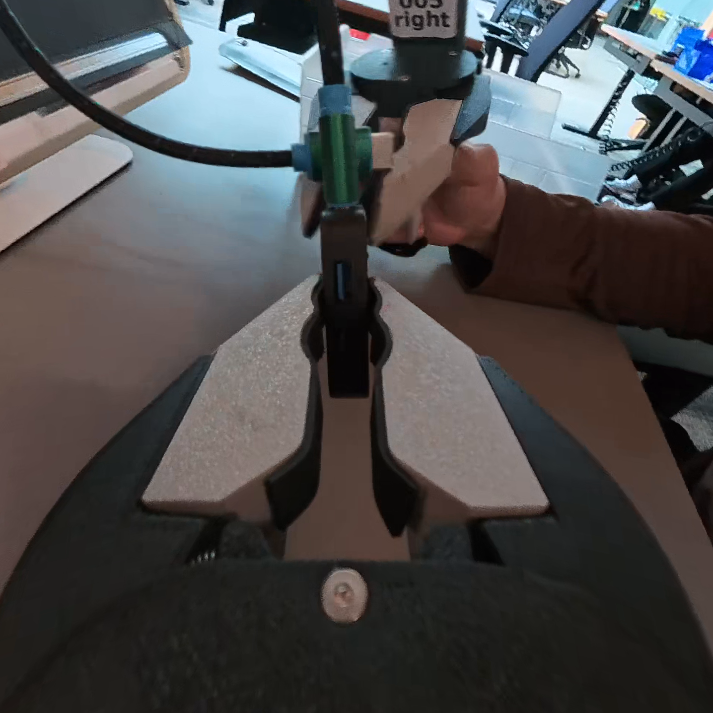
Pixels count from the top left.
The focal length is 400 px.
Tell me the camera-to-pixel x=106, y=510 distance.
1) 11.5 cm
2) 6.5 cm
2
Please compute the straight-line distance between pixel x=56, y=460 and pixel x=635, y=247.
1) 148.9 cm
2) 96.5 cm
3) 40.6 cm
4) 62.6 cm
3
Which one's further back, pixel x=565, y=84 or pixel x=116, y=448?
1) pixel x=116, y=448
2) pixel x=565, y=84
2
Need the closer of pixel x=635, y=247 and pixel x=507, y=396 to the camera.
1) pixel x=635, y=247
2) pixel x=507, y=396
2
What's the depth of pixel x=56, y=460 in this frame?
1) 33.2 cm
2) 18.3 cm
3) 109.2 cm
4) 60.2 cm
2
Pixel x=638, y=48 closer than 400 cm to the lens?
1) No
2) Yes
2
